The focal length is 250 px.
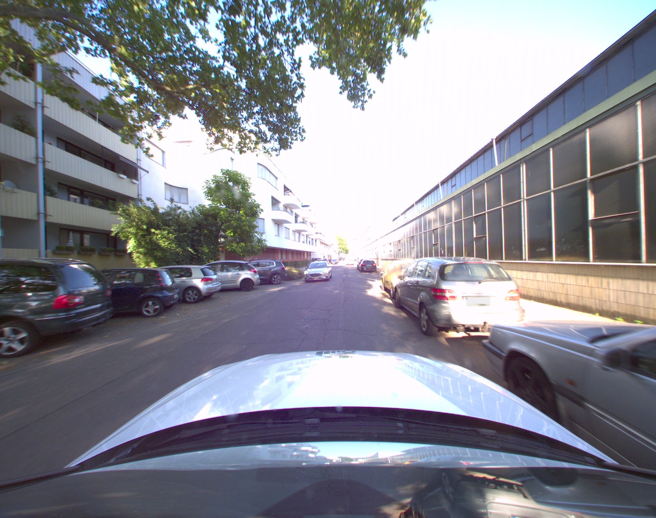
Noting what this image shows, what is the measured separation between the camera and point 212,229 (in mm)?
18189

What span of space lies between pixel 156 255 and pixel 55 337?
10.9 metres

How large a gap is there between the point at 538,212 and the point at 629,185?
223 cm

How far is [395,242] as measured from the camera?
2725cm

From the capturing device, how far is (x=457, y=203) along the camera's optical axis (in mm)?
12223

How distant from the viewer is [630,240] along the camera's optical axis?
16.0 feet

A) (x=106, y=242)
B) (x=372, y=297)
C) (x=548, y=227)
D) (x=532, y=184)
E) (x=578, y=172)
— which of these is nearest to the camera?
(x=578, y=172)

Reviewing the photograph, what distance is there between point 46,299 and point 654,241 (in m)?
11.3

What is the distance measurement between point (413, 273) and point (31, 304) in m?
7.76

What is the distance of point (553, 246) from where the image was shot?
6661 mm

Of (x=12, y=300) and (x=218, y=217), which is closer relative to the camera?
(x=12, y=300)

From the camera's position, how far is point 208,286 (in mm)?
9900

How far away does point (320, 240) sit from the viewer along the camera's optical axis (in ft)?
219

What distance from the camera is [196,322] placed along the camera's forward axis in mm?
7028

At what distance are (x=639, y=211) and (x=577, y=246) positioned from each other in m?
1.39

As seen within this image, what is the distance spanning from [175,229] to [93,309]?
36.7ft

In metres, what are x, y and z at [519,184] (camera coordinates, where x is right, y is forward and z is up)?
(6.01, 7.89, 2.33)

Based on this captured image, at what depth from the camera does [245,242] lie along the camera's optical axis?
2114 centimetres

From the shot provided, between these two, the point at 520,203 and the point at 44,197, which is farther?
the point at 44,197

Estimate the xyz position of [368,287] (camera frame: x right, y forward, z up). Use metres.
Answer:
(1.90, 13.01, -1.58)

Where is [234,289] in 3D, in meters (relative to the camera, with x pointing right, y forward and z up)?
(-5.16, 12.93, -1.65)

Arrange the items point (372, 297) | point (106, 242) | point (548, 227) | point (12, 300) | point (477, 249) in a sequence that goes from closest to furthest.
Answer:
point (12, 300), point (548, 227), point (372, 297), point (477, 249), point (106, 242)

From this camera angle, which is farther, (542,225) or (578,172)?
(542,225)
